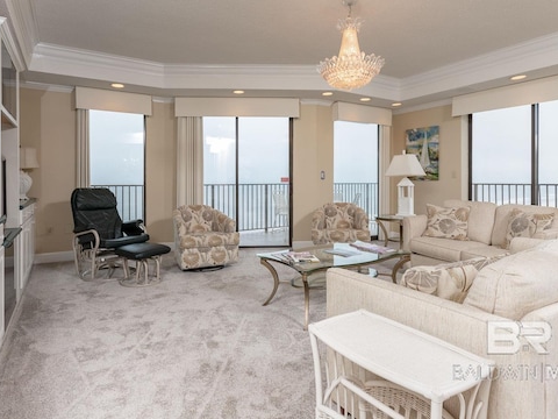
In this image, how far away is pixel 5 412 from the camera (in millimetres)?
1861

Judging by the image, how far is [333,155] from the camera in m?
6.78

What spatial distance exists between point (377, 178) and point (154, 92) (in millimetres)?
4327

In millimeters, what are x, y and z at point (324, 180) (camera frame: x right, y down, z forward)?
(777, -486, 6747)

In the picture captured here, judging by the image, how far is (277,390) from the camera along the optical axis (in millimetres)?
2128

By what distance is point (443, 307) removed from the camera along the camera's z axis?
4.77 ft

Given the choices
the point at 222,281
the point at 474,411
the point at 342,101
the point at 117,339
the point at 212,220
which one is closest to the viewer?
the point at 474,411

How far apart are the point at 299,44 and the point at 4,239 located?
372cm

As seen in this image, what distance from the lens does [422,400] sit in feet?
4.29

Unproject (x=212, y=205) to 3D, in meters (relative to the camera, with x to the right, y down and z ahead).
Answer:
(-1.20, -0.07, 6.99)

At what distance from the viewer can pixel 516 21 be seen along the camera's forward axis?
13.8ft

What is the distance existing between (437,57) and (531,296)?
4.75m

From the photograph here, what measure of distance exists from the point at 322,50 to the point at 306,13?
3.61ft

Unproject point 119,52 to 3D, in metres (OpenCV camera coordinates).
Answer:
(-2.05, -2.00, 4.95)

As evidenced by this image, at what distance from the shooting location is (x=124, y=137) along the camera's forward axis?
604 cm

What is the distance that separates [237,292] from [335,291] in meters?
2.20

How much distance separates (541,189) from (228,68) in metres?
4.95

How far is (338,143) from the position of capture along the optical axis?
735 cm

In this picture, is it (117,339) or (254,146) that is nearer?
(117,339)

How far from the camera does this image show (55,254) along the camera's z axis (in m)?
5.40

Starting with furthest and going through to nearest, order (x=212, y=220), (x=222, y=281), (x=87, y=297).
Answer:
(x=212, y=220) > (x=222, y=281) > (x=87, y=297)

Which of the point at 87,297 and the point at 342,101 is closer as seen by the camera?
the point at 87,297
